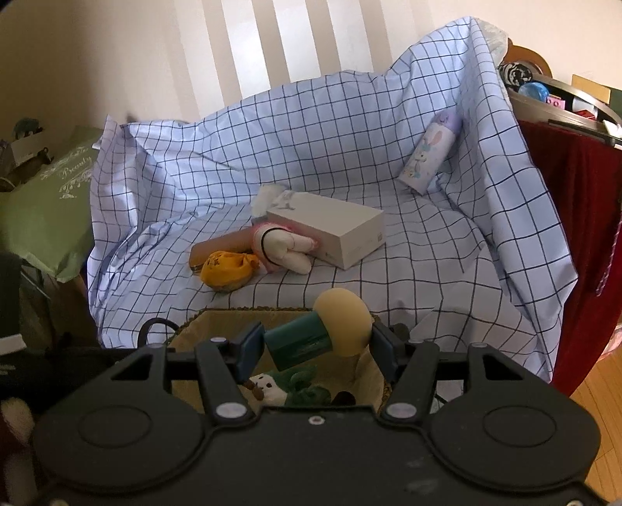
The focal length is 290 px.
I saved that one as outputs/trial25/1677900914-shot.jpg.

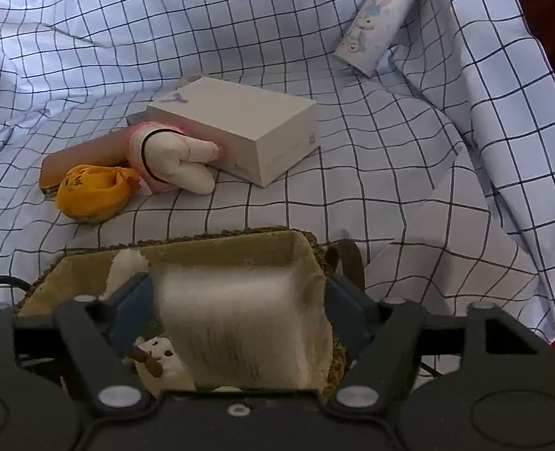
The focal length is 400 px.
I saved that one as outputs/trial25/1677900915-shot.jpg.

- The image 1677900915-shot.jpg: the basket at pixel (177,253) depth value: 13.0 inches
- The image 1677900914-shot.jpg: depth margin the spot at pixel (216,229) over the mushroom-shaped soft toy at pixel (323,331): 18.3 inches
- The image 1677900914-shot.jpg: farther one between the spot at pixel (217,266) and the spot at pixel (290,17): the spot at pixel (290,17)
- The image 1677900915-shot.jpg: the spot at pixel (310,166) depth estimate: 14.9 inches
